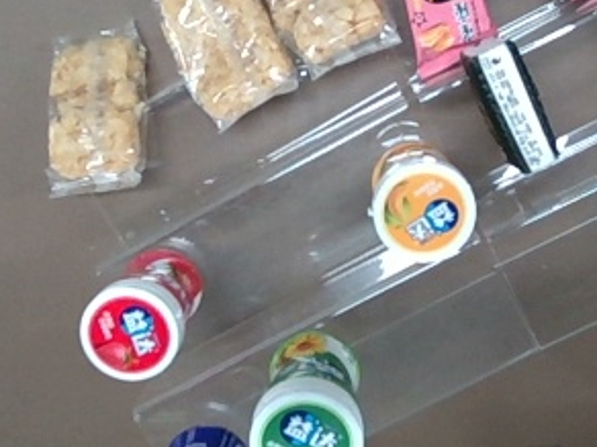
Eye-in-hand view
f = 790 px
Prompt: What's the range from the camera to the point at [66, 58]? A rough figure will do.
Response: The depth is 56 centimetres.

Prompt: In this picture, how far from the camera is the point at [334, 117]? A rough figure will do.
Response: Close to 57 centimetres.

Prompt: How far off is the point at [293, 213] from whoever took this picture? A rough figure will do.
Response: Its depth is about 59 centimetres.

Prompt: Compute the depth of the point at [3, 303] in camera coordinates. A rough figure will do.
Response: Somewhere near 63 centimetres.

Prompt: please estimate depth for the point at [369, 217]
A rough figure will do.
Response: 59 centimetres.

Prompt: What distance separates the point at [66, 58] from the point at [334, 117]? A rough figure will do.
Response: Just about 19 centimetres.

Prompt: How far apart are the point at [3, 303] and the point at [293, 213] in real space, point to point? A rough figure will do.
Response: approx 24 centimetres

